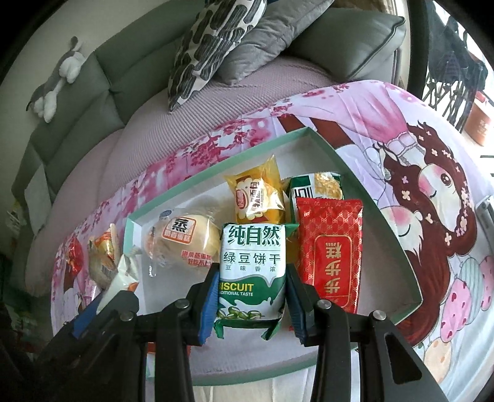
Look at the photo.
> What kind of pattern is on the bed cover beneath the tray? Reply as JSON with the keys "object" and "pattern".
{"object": "bed cover", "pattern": "cartoon characters"}
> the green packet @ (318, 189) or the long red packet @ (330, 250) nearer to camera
The long red packet is the nearer one.
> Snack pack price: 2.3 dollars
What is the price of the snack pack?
The snack pack costs 2.3 dollars.
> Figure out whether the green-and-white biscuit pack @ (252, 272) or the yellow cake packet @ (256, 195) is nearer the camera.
The green-and-white biscuit pack is closer to the camera.
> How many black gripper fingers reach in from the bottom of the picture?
There are two black gripper fingers.
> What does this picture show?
A black gripper is held over a light tray of packaged snacks on a bed with a pink cartoon-patterned cover.
